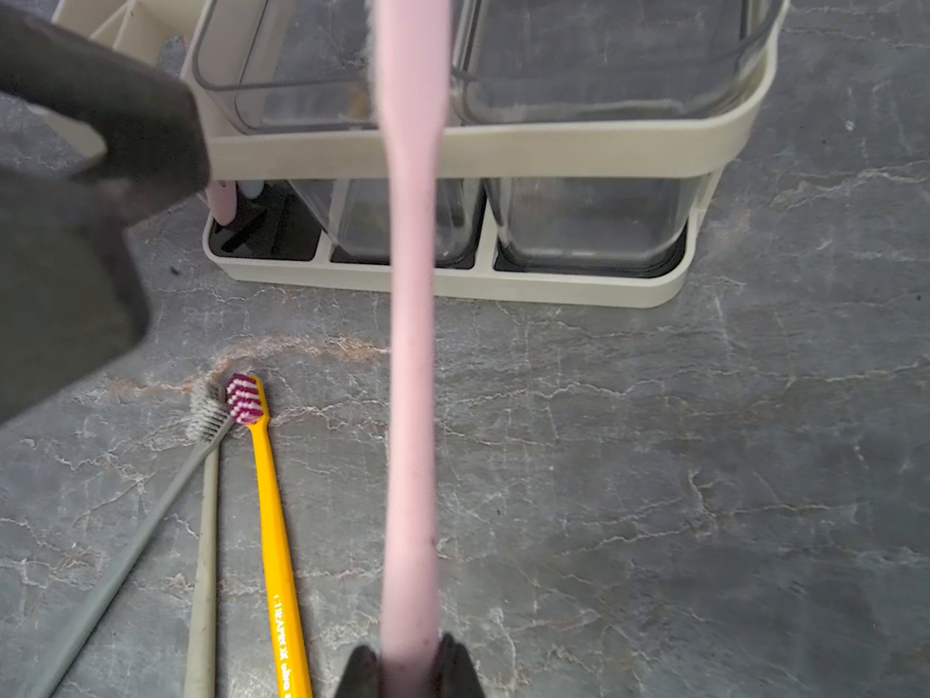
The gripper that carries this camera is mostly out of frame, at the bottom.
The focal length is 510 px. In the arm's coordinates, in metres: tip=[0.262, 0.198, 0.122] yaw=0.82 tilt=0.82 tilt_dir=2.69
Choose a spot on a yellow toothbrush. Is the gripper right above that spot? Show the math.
Yellow toothbrush: at (243, 389)
Spot straight below the gripper: (403, 679)
Offset right in the picture ≈ -0.107 m
Offset up in the picture ≈ 0.091 m
Picture right, in the arm's axes = (cos(yaw), sin(yaw)) = (cos(0.82), sin(0.82)) = (0.682, 0.731)
Picture up, in the arm's axes = (-sin(yaw), cos(yaw)) = (-0.731, 0.682)
Move = offset right * picture right + offset up * picture up = -0.107 * (0.682, 0.731) + 0.091 * (-0.731, 0.682) = (-0.139, -0.016) m
Goal = tip + move = (0.262, 0.198) + (-0.139, -0.016) = (0.123, 0.182) m
Distance to move = sqrt((-0.139)^2 + (-0.016)^2) = 0.140 m
Lined up (within 0.02 m)? 0.140 >= 0.02, so no
